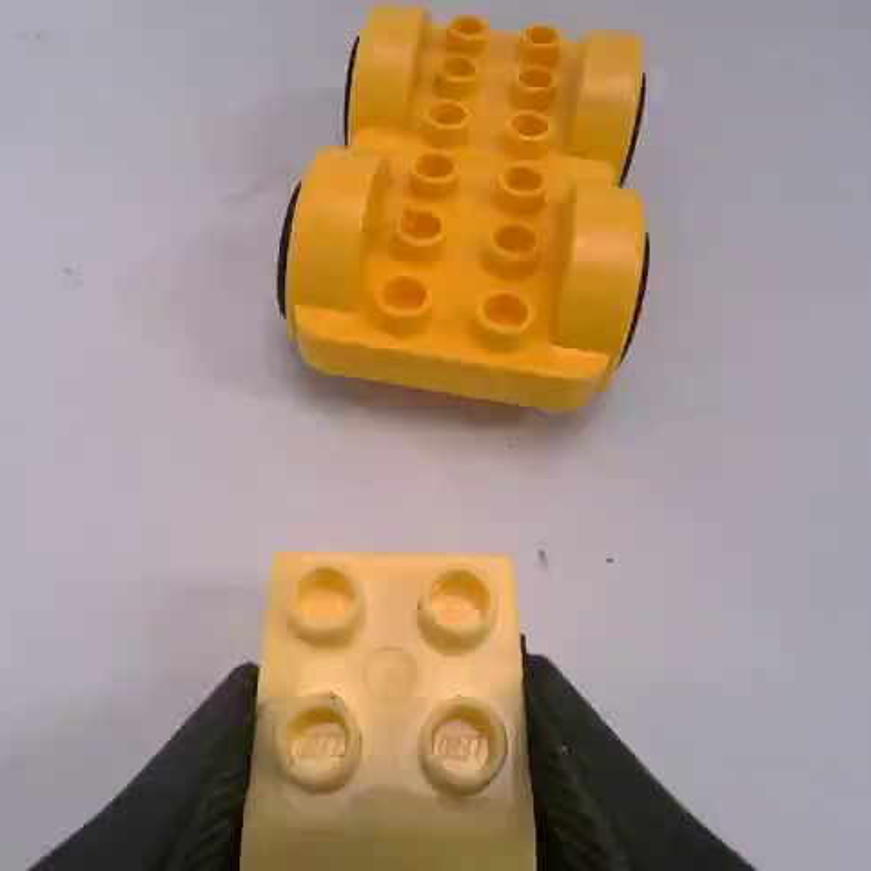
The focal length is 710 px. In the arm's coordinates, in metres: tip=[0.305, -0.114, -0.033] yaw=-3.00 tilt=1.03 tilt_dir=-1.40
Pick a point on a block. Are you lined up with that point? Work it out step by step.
Block: pixel (392, 730)
Spot straight below the gripper: (392, 699)
Gap right in the picture ≈ 0.000 m
Gap up in the picture ≈ -0.006 m
Picture right, in the arm's axes = (cos(yaw), sin(yaw)) = (cos(-3.00), sin(-3.00)) = (-0.990, -0.141)
Picture up, in the arm's axes = (-sin(yaw), cos(yaw)) = (0.141, -0.990)
Move = gap right · picture right + gap up · picture up = 0.000 · (-0.990, -0.141) + (-0.006) · (0.141, -0.990) = (-0.001, 0.006) m
Goal = tip + move = (0.305, -0.114) + (-0.001, 0.006) = (0.304, -0.108) m
Length of the move = √((-0.001)² + 0.006²) = 0.006 m
Lined up (within 0.02 m)? 0.006 < 0.02, so yes
